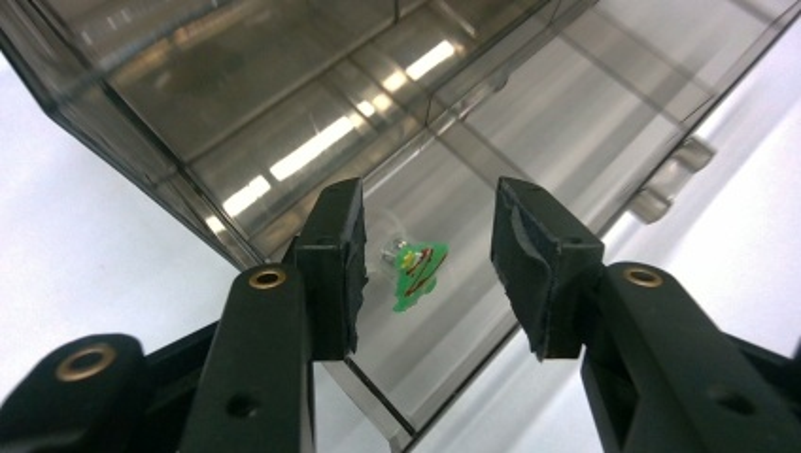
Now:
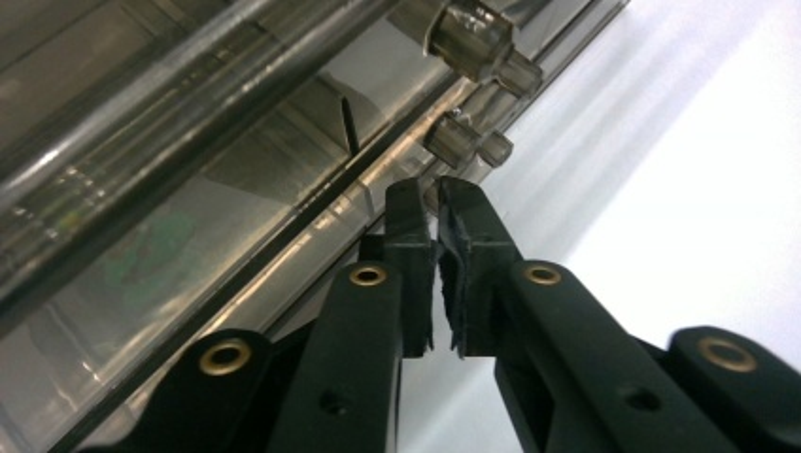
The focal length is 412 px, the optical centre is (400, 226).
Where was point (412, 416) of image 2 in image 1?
hidden
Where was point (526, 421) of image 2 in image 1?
on the gripper
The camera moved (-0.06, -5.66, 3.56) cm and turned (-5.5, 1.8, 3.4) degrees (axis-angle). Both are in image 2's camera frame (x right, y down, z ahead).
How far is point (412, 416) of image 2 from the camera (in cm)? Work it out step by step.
In image 1: hidden, so can't triangulate
Estimated depth ≈ 12.9 cm
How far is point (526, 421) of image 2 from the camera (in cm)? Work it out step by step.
In image 1: it moves with the camera, so can't triangulate
Estimated depth ≈ 6.9 cm
